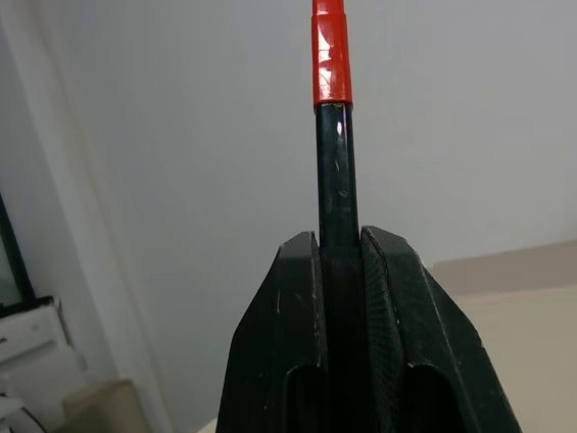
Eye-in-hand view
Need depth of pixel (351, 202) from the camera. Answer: ~3.7 in
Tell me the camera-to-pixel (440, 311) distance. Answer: ~2.6 in
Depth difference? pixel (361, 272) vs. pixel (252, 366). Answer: ~0.9 in
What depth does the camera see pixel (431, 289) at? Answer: ~2.8 in
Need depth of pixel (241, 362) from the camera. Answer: ~2.5 in
